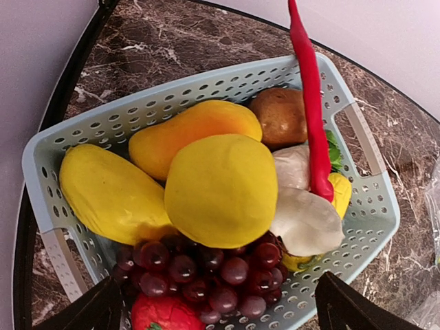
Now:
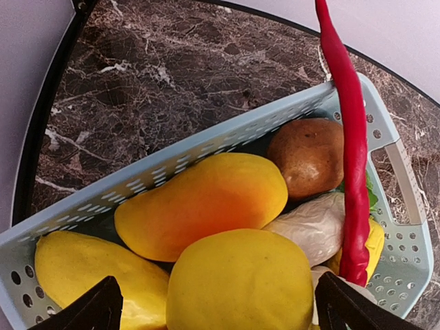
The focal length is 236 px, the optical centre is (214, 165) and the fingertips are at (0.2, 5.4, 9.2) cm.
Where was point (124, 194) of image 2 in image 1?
[140, 121]
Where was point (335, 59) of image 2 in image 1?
[298, 39]
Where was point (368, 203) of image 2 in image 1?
[325, 142]
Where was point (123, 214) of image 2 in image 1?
[137, 139]
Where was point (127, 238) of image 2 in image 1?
[138, 157]
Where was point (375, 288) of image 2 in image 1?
[349, 238]
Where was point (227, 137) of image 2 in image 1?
[217, 84]
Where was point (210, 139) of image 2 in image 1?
[204, 79]
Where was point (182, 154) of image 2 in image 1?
[184, 87]
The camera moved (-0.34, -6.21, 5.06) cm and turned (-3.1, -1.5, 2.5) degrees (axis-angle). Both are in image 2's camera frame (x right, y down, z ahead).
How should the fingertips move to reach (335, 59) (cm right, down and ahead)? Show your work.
In image 1: (298, 39)
Lens distortion: too large to triangulate
Depth by eye ≈ 13.8 cm
Right of the camera ≈ 8.5 cm
Down from the camera ≈ -7.4 cm
Offset = (right, down, depth) - fingertips = (8.5, -7.4, 13.8) - (0.2, 5.4, 9.2) = (8.3, -12.8, 4.6) cm
Would the fingertips close on that exact spot? no
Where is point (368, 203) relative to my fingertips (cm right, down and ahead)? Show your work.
In image 1: (325, 142)
Lens distortion: too large to triangulate
Depth by eye ≈ 13.9 cm
Right of the camera ≈ 10.7 cm
Down from the camera ≈ 2.6 cm
Offset = (right, down, depth) - fingertips = (10.7, 2.6, 13.9) - (0.2, 5.4, 9.2) = (10.5, -2.8, 4.7) cm
Would the fingertips close on that exact spot? no
